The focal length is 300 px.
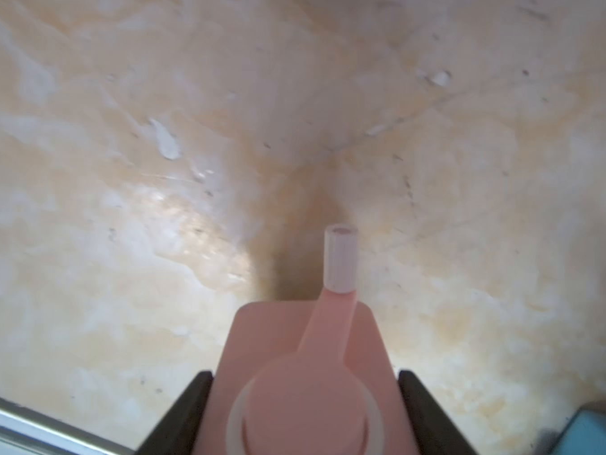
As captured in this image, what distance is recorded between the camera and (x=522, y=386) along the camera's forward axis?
0.193 meters

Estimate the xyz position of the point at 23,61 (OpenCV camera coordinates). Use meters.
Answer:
(-0.104, -0.058, 0.111)

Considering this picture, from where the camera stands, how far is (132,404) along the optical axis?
0.554 feet

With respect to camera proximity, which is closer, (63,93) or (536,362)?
(63,93)

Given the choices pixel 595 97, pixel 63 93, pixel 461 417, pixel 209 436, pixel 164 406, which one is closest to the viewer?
pixel 209 436

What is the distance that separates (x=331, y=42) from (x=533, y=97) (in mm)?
95

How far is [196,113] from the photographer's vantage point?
0.402ft

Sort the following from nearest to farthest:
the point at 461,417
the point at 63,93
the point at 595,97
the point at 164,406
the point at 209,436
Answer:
1. the point at 209,436
2. the point at 63,93
3. the point at 595,97
4. the point at 164,406
5. the point at 461,417

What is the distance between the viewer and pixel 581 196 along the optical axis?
0.153 metres

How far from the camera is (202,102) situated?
121 millimetres

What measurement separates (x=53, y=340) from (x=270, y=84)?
0.156 meters

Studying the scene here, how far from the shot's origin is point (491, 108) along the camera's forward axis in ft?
0.439

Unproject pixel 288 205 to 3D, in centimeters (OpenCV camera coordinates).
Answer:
(-0.7, -1.0, 14.0)

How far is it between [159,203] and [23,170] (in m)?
0.053

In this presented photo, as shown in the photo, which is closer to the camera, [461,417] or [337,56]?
[337,56]

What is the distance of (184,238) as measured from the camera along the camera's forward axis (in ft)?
0.459

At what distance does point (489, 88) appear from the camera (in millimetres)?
131

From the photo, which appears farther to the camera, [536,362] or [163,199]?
[536,362]

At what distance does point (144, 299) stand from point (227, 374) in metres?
0.082

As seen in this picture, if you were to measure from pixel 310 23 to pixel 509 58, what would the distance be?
0.285 ft

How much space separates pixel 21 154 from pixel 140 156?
0.151 ft

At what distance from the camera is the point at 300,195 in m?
0.138

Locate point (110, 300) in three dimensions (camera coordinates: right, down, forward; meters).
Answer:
(-0.092, 0.033, 0.147)
